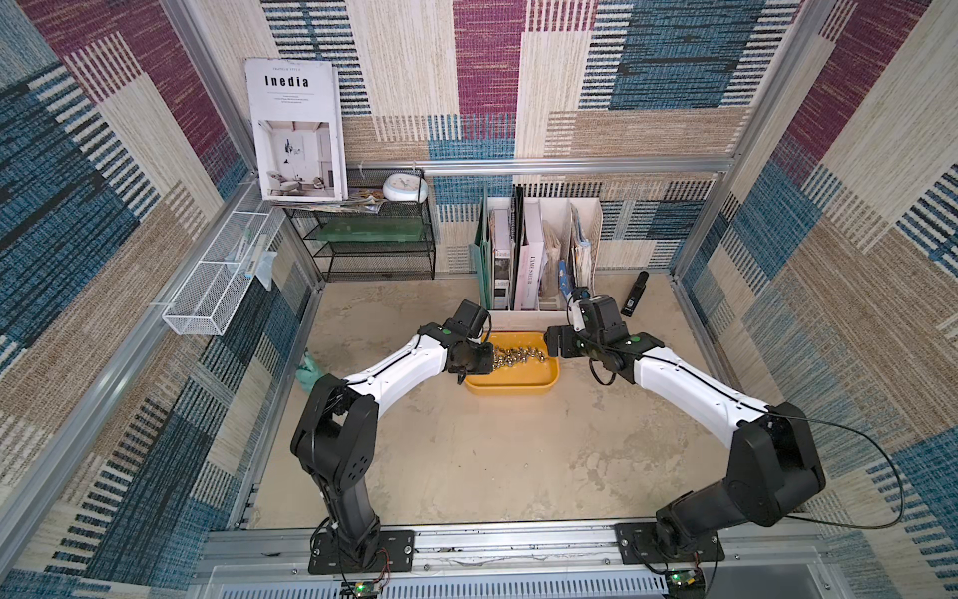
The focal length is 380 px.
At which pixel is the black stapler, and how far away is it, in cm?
(637, 289), 113.3 cm
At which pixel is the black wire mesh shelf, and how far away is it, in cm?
(370, 235), 95.5 cm
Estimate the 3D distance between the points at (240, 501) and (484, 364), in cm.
64.0
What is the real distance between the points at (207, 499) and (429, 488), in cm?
45.0
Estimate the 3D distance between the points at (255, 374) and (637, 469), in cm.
93.7
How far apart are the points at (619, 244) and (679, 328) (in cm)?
31.1
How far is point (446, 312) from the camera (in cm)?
114.0
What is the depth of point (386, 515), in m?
0.80
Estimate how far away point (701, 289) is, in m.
1.16
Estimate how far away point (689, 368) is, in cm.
55.7
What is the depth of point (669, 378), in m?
0.56
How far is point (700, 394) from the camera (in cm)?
51.6
